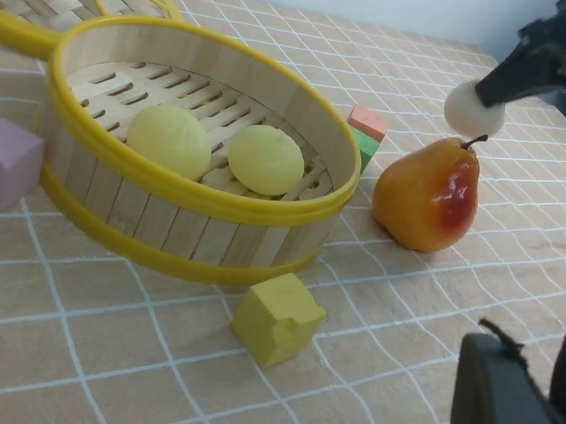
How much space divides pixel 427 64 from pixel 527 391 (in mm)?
906

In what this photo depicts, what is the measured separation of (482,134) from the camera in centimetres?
55.9

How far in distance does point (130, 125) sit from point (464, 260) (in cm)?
30.1

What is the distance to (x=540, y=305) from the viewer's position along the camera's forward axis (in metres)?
0.558

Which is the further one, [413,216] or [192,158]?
[413,216]

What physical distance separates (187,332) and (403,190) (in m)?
0.225

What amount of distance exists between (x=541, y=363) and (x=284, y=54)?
432mm

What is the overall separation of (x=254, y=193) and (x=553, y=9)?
0.930 metres

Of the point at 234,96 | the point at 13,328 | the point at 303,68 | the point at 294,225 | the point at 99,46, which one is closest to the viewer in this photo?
the point at 13,328

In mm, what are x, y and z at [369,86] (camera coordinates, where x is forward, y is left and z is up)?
(784, -103, 149)

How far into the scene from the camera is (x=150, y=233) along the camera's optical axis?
382mm

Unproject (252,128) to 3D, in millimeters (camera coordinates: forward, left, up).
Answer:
(460, 21, 59)

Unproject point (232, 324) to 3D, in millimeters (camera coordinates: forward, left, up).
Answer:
(384, 30, -66)

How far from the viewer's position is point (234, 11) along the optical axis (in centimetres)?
78.0

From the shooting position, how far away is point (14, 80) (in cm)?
47.7

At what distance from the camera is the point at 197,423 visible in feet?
1.055

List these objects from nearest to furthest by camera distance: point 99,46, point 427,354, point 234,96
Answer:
point 427,354
point 99,46
point 234,96

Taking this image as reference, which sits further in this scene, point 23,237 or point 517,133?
point 517,133

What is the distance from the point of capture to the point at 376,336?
43.6cm

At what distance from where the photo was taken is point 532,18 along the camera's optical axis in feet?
3.802

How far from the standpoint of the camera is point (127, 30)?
0.495 meters

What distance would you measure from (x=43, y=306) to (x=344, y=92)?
48.1 cm

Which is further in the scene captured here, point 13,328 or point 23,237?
point 23,237
